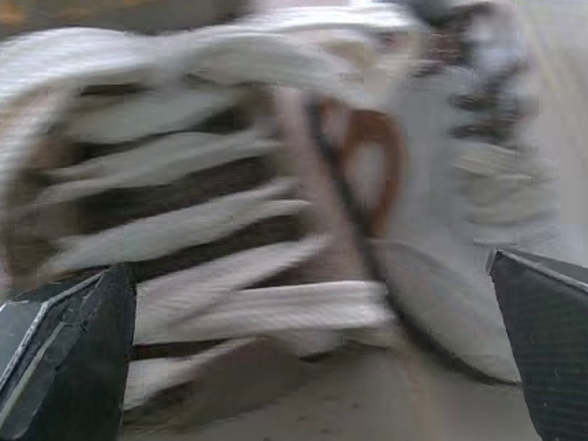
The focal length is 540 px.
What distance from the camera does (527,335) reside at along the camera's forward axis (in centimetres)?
9.1

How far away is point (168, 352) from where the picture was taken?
0.107 metres

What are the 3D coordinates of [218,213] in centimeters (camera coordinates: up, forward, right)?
(0.2, 11.7, -1.6)

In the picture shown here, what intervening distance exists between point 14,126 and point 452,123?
0.133 metres

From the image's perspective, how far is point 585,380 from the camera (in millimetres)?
73

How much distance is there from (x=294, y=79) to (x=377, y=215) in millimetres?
85

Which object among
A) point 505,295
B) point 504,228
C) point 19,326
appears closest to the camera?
point 19,326

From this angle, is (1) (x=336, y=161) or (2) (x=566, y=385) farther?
(1) (x=336, y=161)

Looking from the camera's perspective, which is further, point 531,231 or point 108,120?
point 531,231

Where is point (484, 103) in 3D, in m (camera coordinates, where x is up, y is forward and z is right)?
(0.038, 0.179, 0.061)

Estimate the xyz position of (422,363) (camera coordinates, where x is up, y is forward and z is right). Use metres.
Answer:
(-0.051, 0.192, 0.045)

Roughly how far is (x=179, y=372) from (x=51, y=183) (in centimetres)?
4.7

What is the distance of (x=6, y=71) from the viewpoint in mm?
103

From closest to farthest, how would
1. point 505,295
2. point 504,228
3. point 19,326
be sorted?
point 19,326
point 505,295
point 504,228

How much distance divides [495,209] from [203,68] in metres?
0.110

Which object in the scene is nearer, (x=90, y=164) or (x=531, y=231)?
(x=90, y=164)

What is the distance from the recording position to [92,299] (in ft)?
0.250

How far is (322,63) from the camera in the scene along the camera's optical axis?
12.5cm

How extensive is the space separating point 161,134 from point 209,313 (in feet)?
0.136

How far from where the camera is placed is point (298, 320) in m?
0.111

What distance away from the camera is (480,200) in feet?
0.591

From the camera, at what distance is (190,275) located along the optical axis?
0.111 meters
